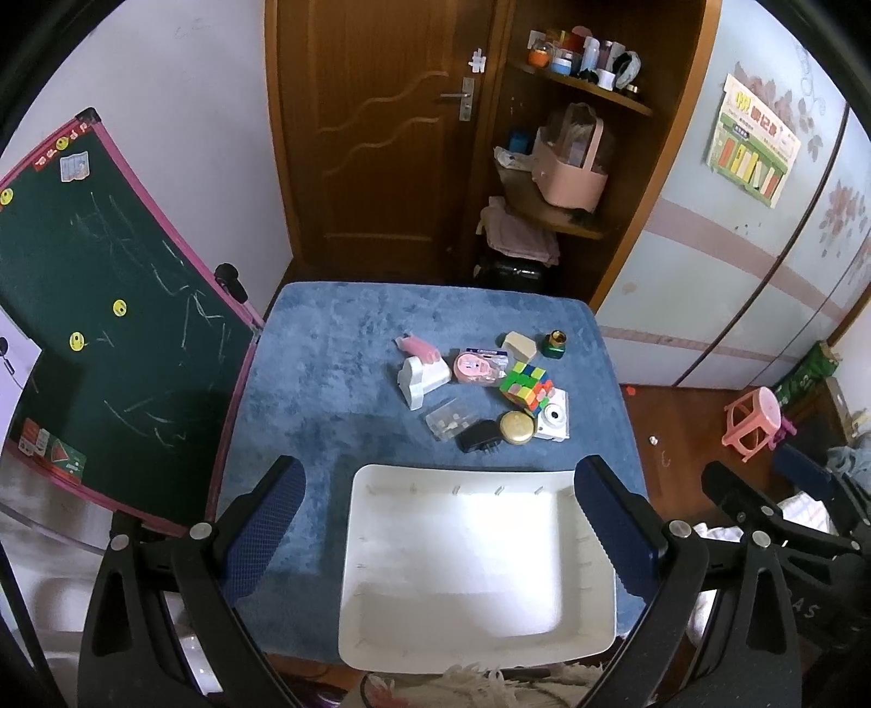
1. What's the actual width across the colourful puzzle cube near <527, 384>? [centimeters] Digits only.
7.6
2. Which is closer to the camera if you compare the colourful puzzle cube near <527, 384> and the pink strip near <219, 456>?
colourful puzzle cube
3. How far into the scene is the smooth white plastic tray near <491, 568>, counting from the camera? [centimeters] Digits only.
37.8
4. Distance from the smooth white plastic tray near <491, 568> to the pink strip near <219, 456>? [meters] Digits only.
0.544
